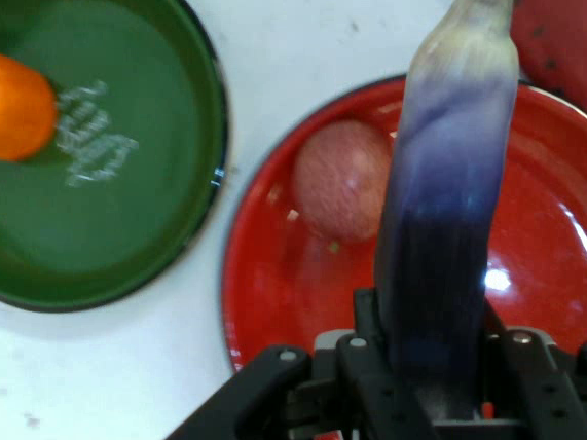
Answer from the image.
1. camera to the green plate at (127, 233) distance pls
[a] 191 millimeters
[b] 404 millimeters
b
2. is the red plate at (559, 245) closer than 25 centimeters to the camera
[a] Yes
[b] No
b
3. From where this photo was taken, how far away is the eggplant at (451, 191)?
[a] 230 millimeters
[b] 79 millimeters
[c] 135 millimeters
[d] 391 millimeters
c
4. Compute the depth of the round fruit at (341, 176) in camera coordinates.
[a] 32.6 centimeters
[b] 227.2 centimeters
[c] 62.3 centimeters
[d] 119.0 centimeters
a
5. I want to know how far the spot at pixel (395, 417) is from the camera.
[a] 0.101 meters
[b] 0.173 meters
a
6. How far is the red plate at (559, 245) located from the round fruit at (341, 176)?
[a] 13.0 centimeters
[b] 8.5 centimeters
a
